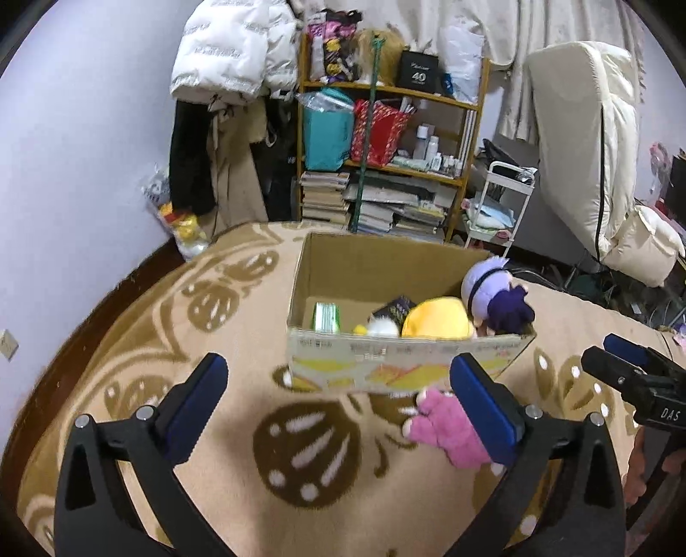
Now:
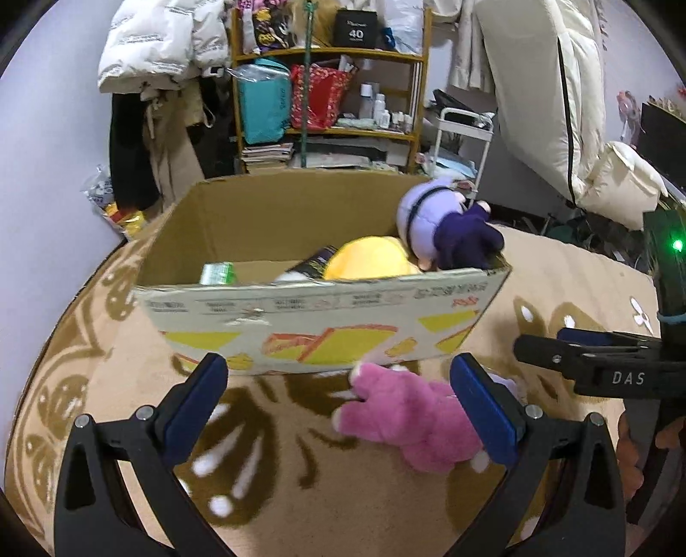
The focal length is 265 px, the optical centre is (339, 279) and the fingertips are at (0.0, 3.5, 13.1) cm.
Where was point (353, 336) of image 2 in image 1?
[430, 371]
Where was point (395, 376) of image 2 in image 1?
[450, 400]
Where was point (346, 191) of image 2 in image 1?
[427, 259]
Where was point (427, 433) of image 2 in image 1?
[467, 441]
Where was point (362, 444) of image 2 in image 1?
[420, 447]
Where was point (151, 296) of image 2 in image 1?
[305, 336]
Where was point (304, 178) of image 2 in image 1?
[396, 244]
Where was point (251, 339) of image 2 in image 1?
[363, 369]
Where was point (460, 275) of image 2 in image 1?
[505, 339]
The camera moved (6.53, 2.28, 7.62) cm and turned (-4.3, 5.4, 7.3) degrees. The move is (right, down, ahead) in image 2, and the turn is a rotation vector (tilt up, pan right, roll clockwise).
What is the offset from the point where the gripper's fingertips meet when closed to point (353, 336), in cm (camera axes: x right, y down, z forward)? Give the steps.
Match in image 1: (430, 371)
Lens distortion: too large to triangulate
Depth ≈ 17.3 cm
Right of the camera = (x - centre x) × depth / focal length = (353 - 339) × 17.3 / 265 = 0.9 cm
Down from the camera = (y - centre y) × depth / focal length = (336 - 279) × 17.3 / 265 = 3.7 cm
From the fingertips = (right, down, depth) - fingertips = (0.9, 3.7, 17.3) - (0.0, 3.5, 13.1) = (0.9, 0.2, 4.2) cm
Would the fingertips close on that exact spot? no
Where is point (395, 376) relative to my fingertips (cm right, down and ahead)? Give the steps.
Match in image 1: (450, 400)
Lens distortion: too large to triangulate
Depth ≈ 17.5 cm
Right of the camera ≈ 3.9 cm
Down from the camera ≈ 6.8 cm
From the fingertips = (right, down, depth) - fingertips = (3.9, 6.8, 17.5) - (0.0, 3.5, 13.1) = (3.9, 3.3, 4.4) cm
Would the fingertips close on that exact spot? no
